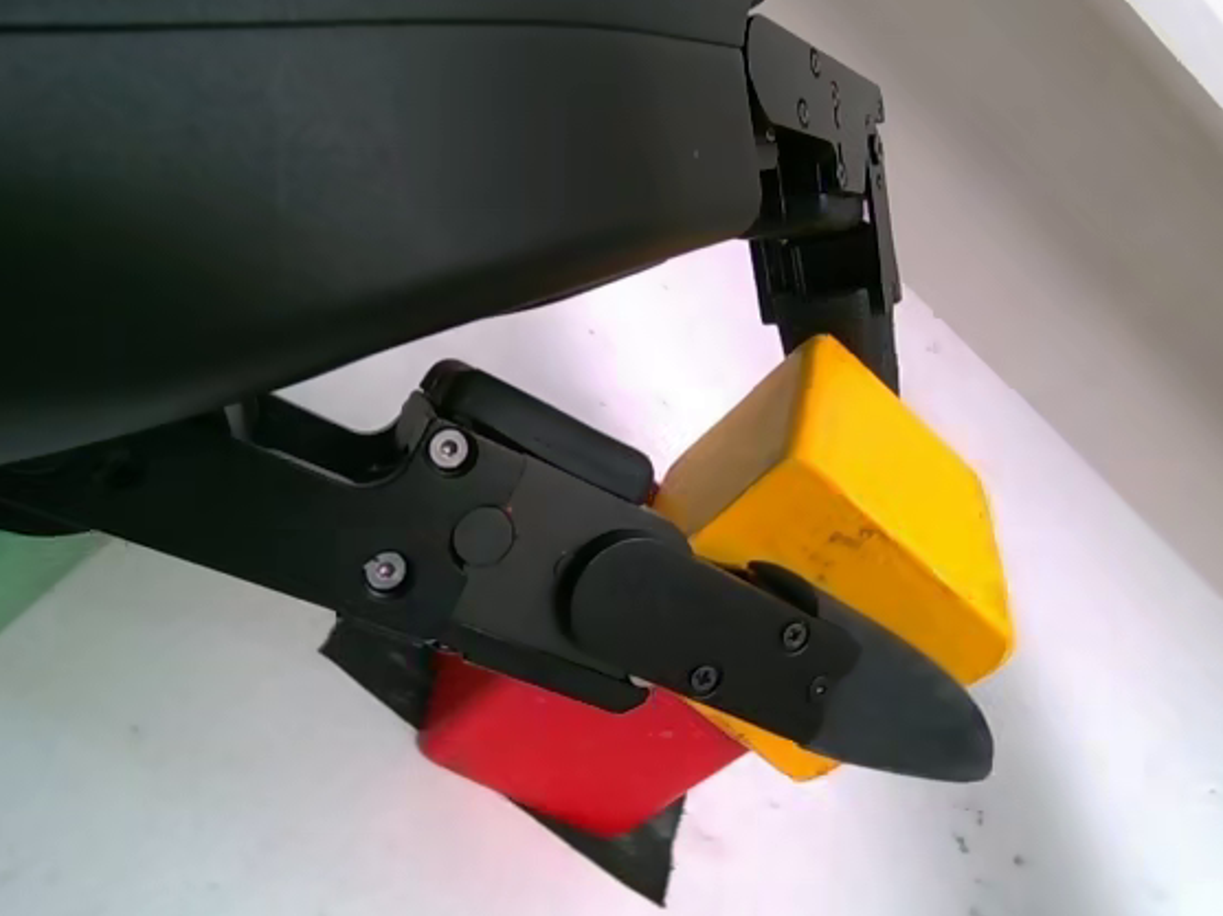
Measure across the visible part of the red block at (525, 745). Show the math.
Actual size ≈ 4.8 cm
Edge pixels: (425, 728), (707, 776)
Apparent size = √((707 - 425)² + (776 - 728)²) = 286 px
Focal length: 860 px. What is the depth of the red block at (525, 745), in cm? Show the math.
Depth = focal length · actual size / apparent size = 860 · 4.8 / 286 = 14.4 cm
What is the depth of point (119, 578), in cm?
13.1
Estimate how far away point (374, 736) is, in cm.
14.2
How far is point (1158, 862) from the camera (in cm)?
28.8
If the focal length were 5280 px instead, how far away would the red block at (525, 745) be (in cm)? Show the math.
Depth = focal length · actual size / apparent size = 5280 · 4.8 / 286 = 88.6 cm
